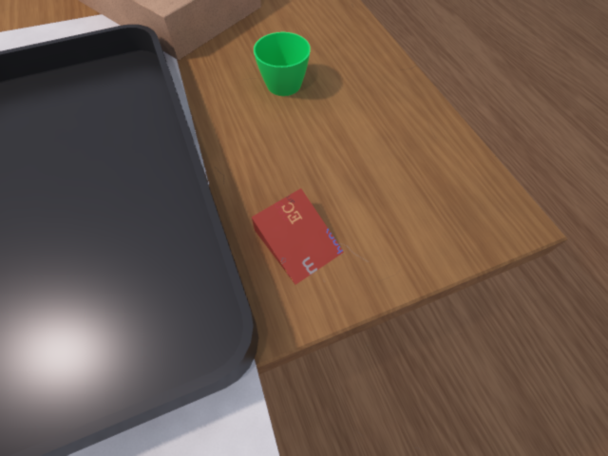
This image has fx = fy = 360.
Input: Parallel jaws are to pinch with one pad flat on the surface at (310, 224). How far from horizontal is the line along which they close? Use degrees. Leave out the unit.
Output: 70
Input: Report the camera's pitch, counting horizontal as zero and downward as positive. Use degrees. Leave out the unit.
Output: 60
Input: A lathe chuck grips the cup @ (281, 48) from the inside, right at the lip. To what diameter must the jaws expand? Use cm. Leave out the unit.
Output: 5.0
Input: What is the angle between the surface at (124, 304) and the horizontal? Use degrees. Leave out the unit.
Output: 0
